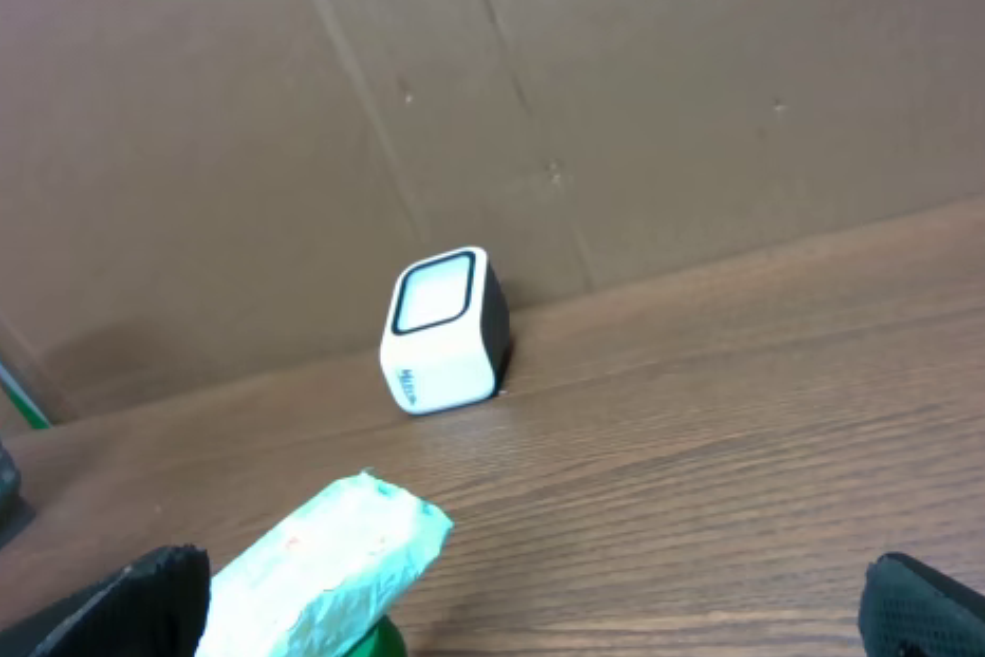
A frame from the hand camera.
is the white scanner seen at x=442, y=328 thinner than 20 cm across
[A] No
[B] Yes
B

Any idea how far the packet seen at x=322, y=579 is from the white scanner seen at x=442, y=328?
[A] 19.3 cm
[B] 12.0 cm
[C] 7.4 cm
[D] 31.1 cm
D

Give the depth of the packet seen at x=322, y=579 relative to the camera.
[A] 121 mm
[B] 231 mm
B

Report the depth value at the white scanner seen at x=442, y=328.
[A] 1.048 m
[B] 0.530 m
B

